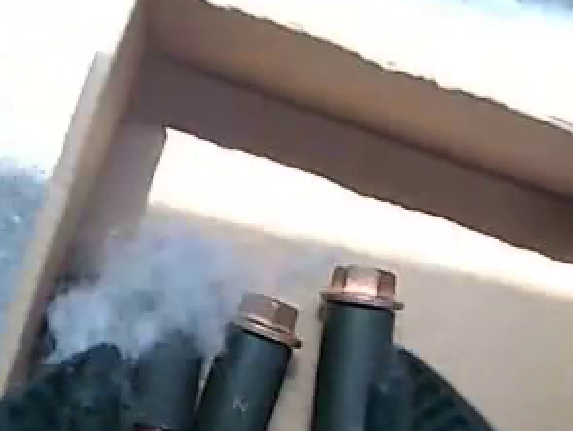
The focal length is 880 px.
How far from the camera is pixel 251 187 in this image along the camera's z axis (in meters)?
0.235

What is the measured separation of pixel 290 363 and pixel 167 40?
0.293 ft

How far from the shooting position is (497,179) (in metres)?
0.250

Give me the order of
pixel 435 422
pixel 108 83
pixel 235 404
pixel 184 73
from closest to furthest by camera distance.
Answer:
pixel 435 422 < pixel 108 83 < pixel 235 404 < pixel 184 73

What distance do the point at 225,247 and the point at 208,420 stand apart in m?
0.045

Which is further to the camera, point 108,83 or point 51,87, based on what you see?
point 51,87

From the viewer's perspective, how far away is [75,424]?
11.3 centimetres

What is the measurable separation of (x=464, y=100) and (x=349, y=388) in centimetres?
7.4

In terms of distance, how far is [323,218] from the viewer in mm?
238

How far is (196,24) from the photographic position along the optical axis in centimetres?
20.1

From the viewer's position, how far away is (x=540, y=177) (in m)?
0.242

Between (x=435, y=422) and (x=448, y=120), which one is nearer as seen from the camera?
(x=435, y=422)

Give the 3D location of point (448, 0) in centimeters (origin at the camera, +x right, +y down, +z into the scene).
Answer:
(4.5, -6.0, 25.4)

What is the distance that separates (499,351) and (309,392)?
53mm

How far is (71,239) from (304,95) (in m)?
0.070

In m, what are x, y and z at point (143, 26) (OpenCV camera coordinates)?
(-0.033, -0.044, 0.203)

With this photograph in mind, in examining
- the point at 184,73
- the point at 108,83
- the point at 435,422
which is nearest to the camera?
the point at 435,422

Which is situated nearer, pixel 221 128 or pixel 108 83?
pixel 108 83

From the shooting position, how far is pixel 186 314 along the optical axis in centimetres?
21.8

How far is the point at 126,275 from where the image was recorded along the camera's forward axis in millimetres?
221

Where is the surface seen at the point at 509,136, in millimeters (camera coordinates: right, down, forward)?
(53, -19, 217)

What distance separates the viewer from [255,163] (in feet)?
0.772

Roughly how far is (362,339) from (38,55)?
111mm
